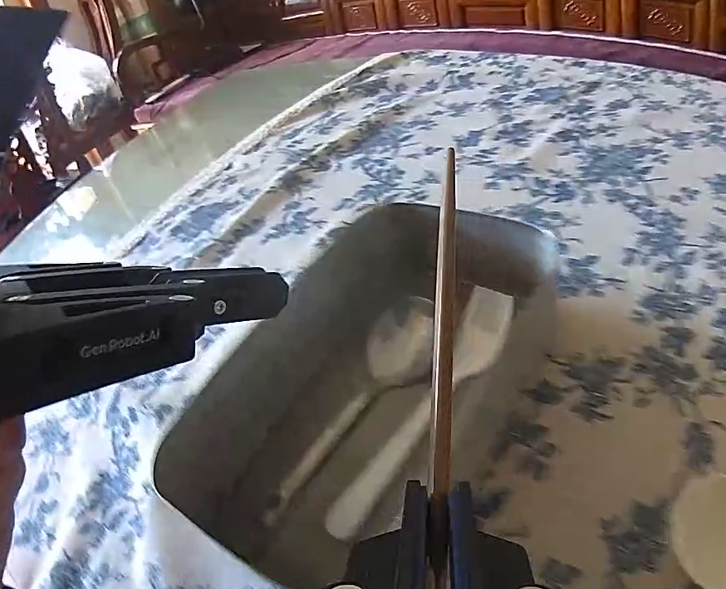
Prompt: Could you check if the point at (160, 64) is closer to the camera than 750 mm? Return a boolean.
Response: False

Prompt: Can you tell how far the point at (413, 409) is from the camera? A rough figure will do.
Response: 255 mm.

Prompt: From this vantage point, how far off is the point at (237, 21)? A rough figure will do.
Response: 1818 mm.

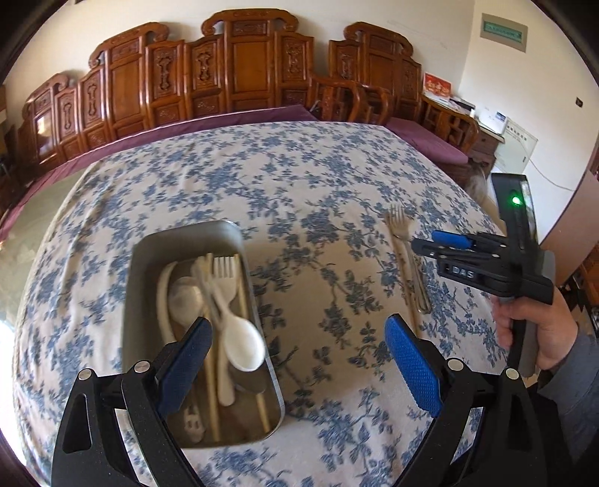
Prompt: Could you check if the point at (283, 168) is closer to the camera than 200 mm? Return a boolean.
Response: False

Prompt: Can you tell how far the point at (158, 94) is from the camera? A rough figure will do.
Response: 827 mm.

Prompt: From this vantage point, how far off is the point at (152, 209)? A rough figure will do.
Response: 318 mm.

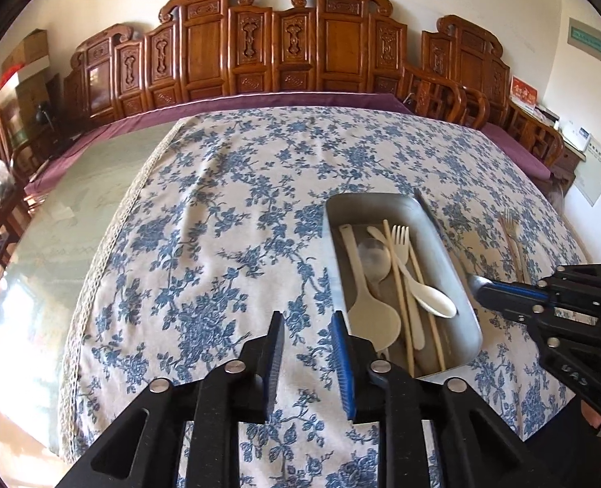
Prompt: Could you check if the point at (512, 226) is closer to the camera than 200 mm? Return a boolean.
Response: False

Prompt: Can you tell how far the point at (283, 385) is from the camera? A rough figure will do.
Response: 198 mm.

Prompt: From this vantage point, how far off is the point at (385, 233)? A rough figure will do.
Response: 298 mm.

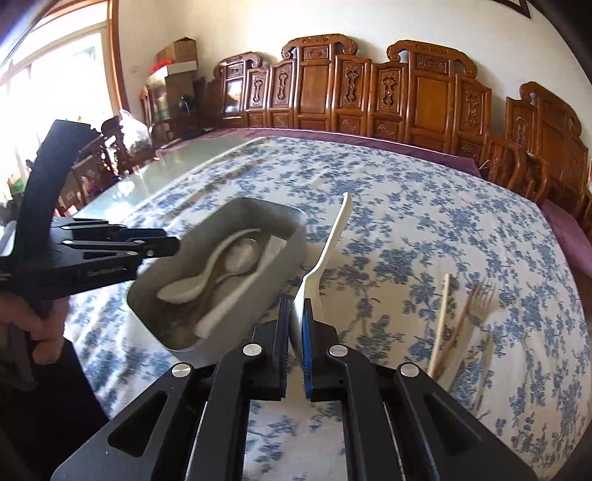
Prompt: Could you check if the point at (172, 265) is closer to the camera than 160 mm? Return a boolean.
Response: False

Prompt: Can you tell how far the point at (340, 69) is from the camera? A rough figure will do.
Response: 1021 mm.

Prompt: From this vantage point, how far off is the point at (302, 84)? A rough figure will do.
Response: 1185 mm.

